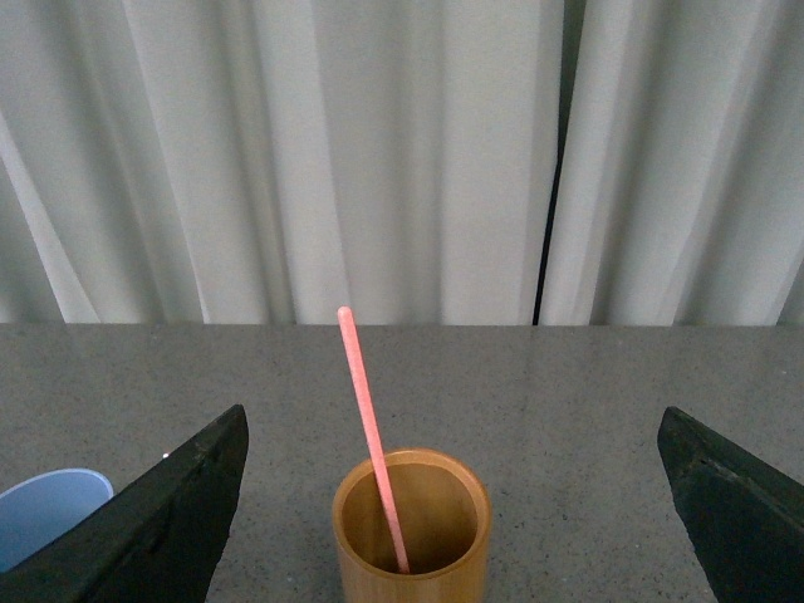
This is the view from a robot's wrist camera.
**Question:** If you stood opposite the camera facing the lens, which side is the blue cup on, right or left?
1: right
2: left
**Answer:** 1

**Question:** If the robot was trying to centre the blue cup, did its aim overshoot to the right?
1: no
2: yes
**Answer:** 2

